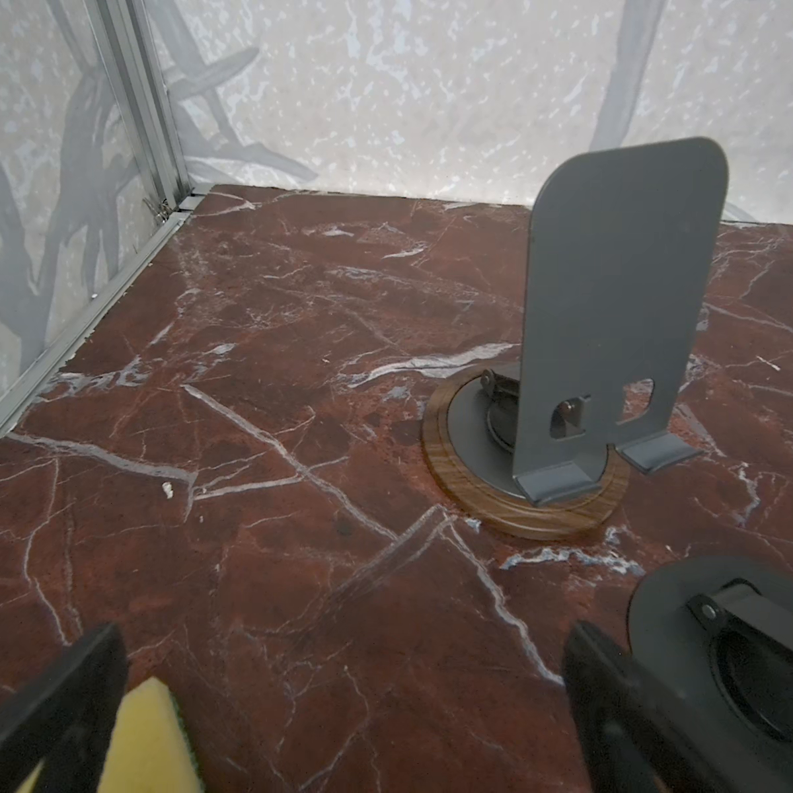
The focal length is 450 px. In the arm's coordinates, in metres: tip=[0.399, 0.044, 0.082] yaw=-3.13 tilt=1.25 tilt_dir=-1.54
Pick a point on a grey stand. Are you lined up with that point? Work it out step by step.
Grey stand: at (626, 210)
Where the gripper would land if it went straight down: (350, 728)
Offset right in the picture: about 0.084 m
Offset up in the picture: about 0.095 m
Picture right, in the arm's axes = (cos(yaw), sin(yaw)) = (cos(-3.13), sin(-3.13)) = (-1.000, -0.012)
Picture up, in the arm's axes = (-sin(yaw), cos(yaw)) = (0.012, -1.000)
Move = offset right * picture right + offset up * picture up = 0.084 * (-1.000, -0.012) + 0.095 * (0.012, -1.000) = (-0.083, -0.096) m
Target = tip + move = (0.399, 0.044) + (-0.083, -0.096) = (0.316, -0.052) m
Length of the move = sqrt((-0.083)^2 + (-0.096)^2) = 0.127 m
Lined up (within 0.02 m)? 0.127 >= 0.02, so no
